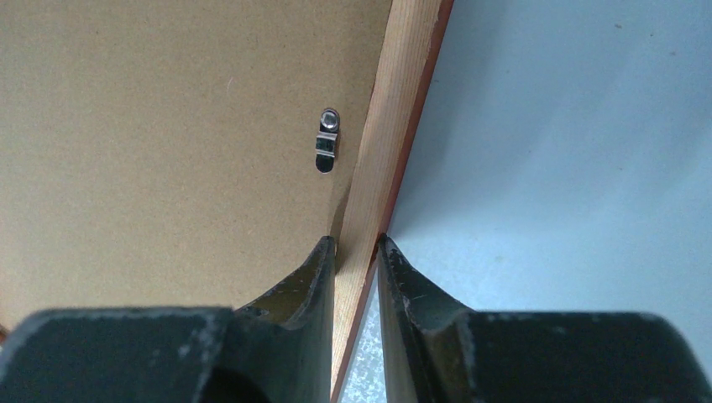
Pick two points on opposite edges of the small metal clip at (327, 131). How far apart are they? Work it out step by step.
Physical span ≈ 2.7 cm
Edges: (322, 172), (330, 109)
Apparent span = √((330 - 322)² + (172 - 109)²) = 64 px
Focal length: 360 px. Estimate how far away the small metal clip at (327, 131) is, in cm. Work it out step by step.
Distance from the camera = focal length × physical span / apparent span = 360 × 2.7 / 64 = 15.2 cm
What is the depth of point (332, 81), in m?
0.142
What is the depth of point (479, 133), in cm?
12.8
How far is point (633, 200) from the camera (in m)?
0.118
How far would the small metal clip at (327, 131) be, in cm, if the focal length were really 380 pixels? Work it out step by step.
Distance from the camera = focal length × physical span / apparent span = 380 × 2.7 / 64 = 16.0 cm
